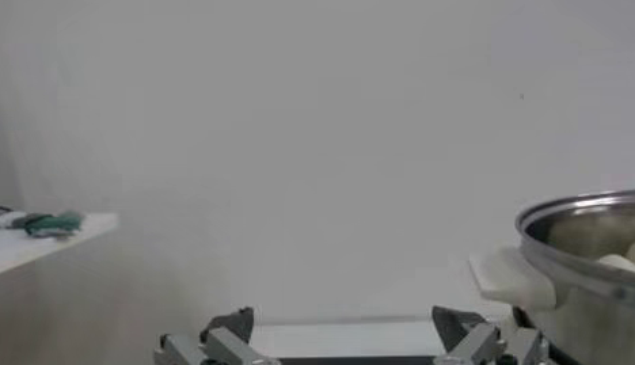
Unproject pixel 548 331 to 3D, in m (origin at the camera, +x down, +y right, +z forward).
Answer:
(0.098, 0.153, 0.285)

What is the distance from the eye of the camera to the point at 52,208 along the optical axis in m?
0.734

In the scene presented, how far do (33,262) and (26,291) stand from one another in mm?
57

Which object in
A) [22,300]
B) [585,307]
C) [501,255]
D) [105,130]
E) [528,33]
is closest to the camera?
[585,307]

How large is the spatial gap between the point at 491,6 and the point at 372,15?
0.523 feet

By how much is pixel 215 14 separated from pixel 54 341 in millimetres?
618

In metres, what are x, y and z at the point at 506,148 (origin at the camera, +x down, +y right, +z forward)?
(-0.047, 0.268, 0.630)

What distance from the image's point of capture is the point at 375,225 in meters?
0.670

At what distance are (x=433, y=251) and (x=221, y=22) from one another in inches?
18.03

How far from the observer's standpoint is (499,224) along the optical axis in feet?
2.120

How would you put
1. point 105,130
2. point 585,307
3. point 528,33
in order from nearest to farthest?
point 585,307 → point 528,33 → point 105,130

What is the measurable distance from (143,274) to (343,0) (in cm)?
52.7

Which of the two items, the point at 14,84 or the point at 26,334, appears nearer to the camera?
the point at 14,84

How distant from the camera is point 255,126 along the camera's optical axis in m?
0.672

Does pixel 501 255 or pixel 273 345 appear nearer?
pixel 501 255

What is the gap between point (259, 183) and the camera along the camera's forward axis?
0.684 meters

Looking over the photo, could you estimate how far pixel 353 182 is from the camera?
665mm

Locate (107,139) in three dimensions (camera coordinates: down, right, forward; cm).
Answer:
(-6.7, -32.9, 70.5)

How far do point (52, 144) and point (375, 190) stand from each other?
1.702 feet

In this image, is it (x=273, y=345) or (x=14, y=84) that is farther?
(x=14, y=84)

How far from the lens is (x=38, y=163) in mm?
726

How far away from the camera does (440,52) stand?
0.624 m

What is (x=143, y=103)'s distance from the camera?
27.17 inches
